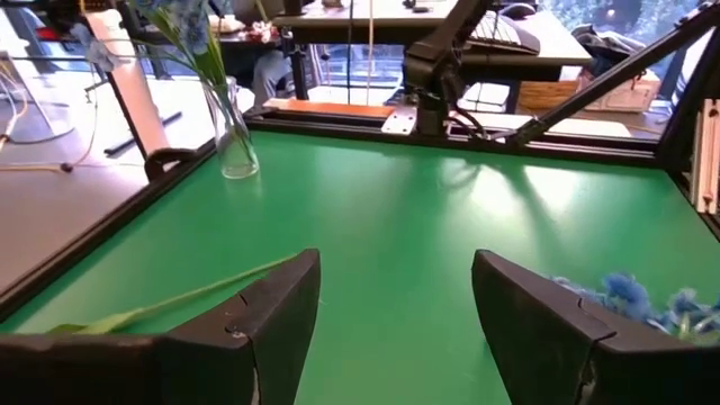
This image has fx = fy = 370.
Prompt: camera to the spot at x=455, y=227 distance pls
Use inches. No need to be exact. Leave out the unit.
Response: 18

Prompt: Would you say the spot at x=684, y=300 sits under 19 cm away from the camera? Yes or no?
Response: no

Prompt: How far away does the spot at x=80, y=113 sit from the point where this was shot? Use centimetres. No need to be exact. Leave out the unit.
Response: 324

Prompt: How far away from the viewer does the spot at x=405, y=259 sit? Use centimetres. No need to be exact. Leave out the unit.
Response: 41

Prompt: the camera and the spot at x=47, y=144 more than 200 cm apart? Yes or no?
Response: yes

